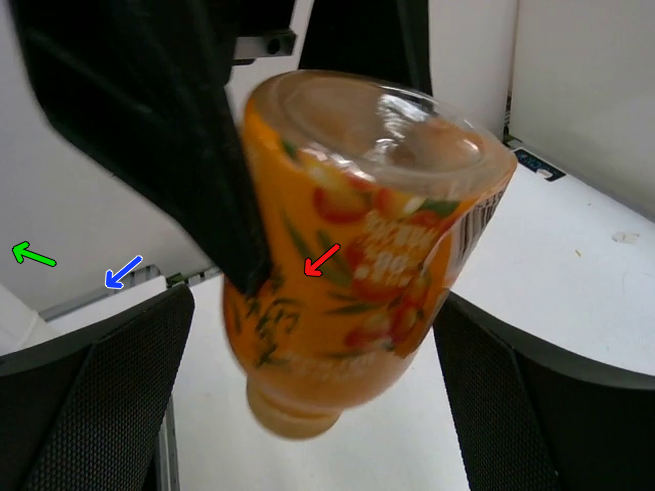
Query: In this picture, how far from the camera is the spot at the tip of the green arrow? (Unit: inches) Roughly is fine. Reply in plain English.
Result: 25 inches from the camera.
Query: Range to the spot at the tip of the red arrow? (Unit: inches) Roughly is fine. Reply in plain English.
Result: The spot at the tip of the red arrow sits about 3 inches away.
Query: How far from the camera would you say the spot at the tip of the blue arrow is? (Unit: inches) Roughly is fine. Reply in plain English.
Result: It's roughly 28 inches from the lens.
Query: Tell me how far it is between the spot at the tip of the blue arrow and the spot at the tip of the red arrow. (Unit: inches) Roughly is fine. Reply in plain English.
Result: approx 30 inches
